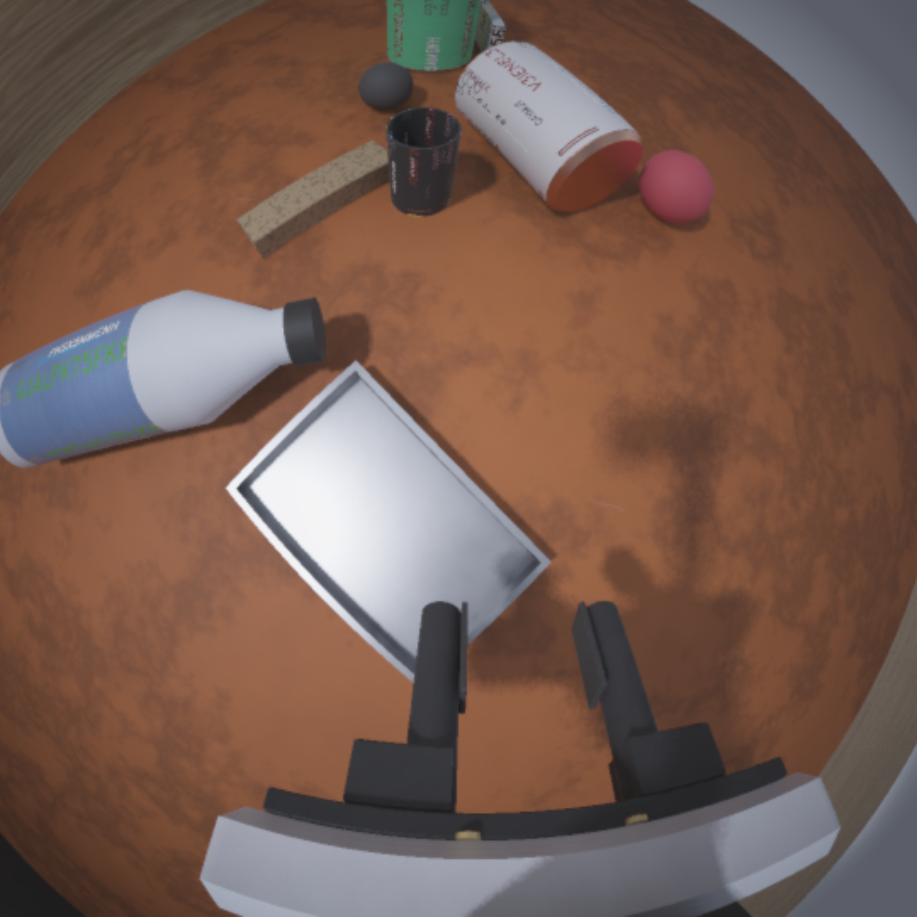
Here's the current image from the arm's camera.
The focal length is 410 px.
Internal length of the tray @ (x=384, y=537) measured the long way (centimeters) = 12.8
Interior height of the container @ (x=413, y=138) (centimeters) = 5.0
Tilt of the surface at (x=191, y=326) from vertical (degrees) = 64
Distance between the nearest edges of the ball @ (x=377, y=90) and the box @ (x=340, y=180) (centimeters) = 4.6
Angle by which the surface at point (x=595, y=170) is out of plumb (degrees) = 0
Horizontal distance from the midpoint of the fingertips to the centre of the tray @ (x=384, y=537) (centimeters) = 5.4
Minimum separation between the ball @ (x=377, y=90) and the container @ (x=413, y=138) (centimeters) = 6.7
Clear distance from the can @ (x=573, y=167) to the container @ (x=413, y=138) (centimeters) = 3.1
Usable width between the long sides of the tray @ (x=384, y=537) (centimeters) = 8.2
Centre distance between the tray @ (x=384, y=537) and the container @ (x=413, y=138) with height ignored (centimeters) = 19.9
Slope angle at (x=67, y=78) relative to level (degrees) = 90
